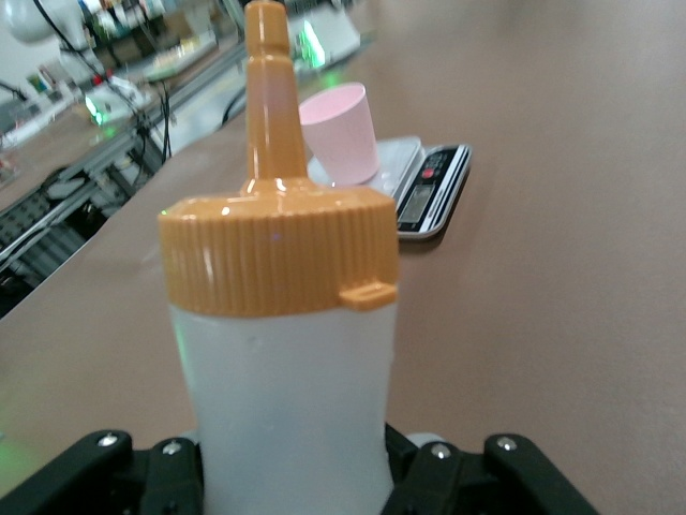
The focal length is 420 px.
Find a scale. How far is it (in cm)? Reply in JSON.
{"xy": [422, 177], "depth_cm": 43.7}
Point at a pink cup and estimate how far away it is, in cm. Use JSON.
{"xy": [339, 136], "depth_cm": 39.6}
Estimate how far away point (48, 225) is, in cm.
126.4
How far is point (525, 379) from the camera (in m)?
0.264
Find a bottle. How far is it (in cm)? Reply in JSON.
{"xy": [282, 267], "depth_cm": 7.6}
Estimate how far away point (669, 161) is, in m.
0.353
